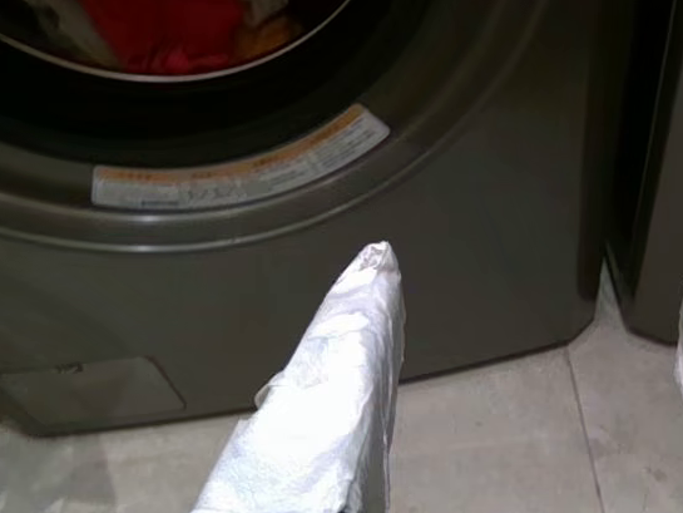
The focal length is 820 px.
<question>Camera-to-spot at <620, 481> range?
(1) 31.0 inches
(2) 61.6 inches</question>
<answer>(1)</answer>
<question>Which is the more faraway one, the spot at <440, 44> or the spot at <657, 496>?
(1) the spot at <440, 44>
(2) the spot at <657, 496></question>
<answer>(2)</answer>
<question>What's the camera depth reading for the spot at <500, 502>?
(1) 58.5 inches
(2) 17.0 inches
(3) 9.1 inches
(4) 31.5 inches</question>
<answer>(4)</answer>
